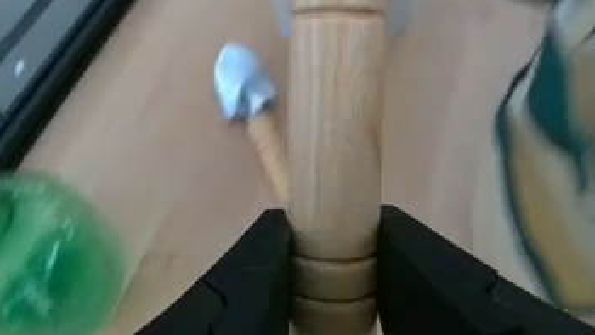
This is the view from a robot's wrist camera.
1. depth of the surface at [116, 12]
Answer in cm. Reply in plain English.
The distance from the camera to the surface at [116, 12] is 41.2 cm.
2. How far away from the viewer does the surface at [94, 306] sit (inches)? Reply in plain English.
The distance from the camera to the surface at [94, 306] is 11.0 in.
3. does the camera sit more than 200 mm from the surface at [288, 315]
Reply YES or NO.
NO.
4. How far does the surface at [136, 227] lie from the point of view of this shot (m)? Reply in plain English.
The surface at [136, 227] is at a depth of 0.314 m.
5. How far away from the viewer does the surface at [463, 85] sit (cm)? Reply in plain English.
In camera coordinates, the surface at [463, 85] has a depth of 34.2 cm.
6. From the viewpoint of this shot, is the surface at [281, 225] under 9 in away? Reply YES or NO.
YES.
